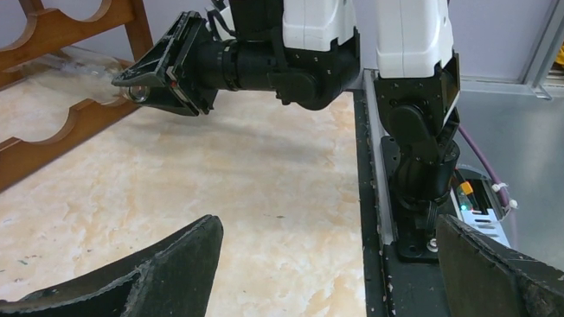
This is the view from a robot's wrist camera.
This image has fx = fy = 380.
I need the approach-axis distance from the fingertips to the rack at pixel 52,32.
29.1 centimeters

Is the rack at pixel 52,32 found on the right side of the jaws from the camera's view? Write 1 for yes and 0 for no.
0

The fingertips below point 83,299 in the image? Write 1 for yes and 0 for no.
0

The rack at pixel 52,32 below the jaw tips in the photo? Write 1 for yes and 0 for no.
0

